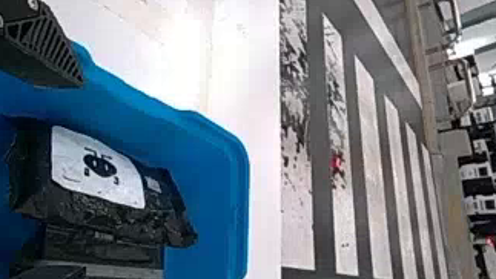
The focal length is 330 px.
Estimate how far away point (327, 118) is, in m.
2.63
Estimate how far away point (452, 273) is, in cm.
521.9
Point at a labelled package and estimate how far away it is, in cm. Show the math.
Pixel: (97, 177)
Edge pixels: (6, 161), (184, 212)
Apparent span = √((184 - 6)² + (212 - 161)²) = 185 px
Actual span ≈ 12.9 cm
Distance = focal length × actual span / apparent span = 330 × 12.9 / 185 = 23.0 cm
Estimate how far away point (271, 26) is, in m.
0.55
